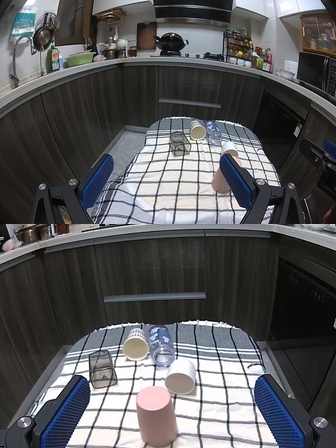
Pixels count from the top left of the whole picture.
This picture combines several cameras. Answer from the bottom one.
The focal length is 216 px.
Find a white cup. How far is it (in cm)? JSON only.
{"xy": [181, 376], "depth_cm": 45.8}
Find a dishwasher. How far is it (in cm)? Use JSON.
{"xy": [308, 301], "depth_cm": 75.7}
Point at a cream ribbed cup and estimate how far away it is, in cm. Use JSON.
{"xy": [136, 345], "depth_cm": 59.2}
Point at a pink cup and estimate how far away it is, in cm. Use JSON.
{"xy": [156, 421], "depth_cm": 32.4}
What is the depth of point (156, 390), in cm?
35.4
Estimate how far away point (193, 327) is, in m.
0.75
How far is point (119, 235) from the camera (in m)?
1.05
